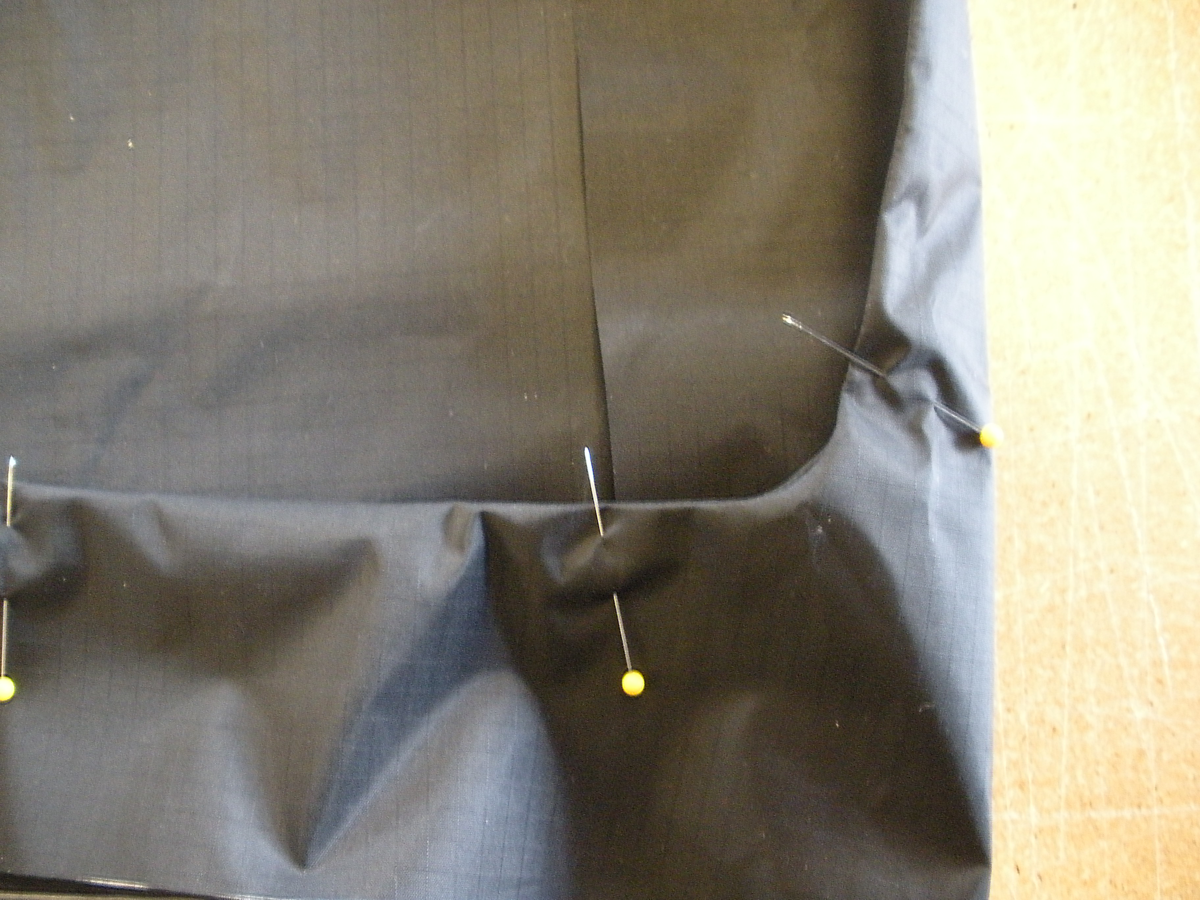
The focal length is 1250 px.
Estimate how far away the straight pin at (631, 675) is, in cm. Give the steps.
Endpoints: (588, 447), (628, 694)
Actual span ≈ 4.5 cm
Span in the image = √((628 − 588)² + (694 − 447)²) = 250 px
Depth = focal length × actual span ÷ span in the image = 1250 × 4.5 ÷ 250 = 22.5 cm
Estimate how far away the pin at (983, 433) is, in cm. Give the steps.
Endpoints: (784, 323), (1003, 440)
Actual span ≈ 4.5 cm
Span in the image = √((1003 − 784)² + (440 − 323)²) = 248 px
Depth = focal length × actual span ÷ span in the image = 1250 × 4.5 ÷ 248 = 22.7 cm
